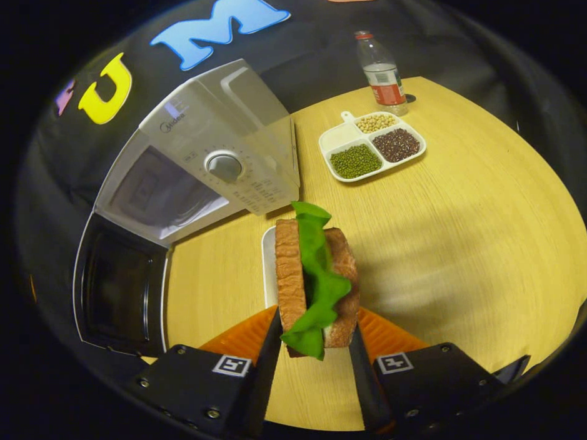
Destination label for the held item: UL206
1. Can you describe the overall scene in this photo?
A two-jawed gripper with orange fingertips is at a sandwich above a light wooden table. An open white appliance stands on the left, with a divided dish of beans or grains and a plastic bottle towards the back. Colourful letters hang on a dark backdrop behind the table.
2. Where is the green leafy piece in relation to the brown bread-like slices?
The green leafy piece is between the two brown slices.
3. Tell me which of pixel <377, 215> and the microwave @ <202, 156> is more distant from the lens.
pixel <377, 215>
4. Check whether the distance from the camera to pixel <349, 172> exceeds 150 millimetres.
yep
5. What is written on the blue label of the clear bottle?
The bottle's label is red and white, not blue.
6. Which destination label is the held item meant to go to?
UL206
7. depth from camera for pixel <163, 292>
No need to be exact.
403 millimetres
